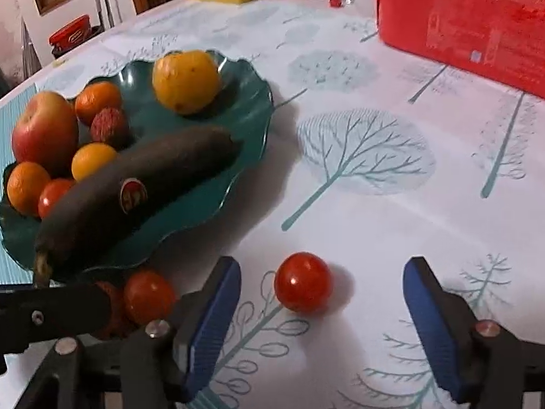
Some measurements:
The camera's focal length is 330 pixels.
Prompt: If I tell someone standing where the camera is to look left of the orange at pixel [185, 80] to find the tomato at pixel [303, 278], is that correct advice?
A. yes
B. no
Response: B

Prompt: If you index the photo as a matrix with rows counted from the top, does the orange at pixel [185, 80] sit in an earlier row than the banana?
A. yes
B. no
Response: A

Prompt: Would a gripper moving from the orange at pixel [185, 80] to the apple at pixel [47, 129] need to go rightward in the frame?
A. no
B. yes
Response: A

Prompt: If my eyes are on the banana and I'm where the camera is, should I glance left or right to spot the tomato at pixel [303, 278]?
A. right
B. left
Response: A

Prompt: Scanning this image right to left, as in Arabic, would you reach the apple before or after the centre?
A. before
B. after
Response: B

Prompt: In top-left-origin pixel coordinates, is the y of the tomato at pixel [303, 278] minus the y of the banana negative or positive?
A. positive
B. negative
Response: A

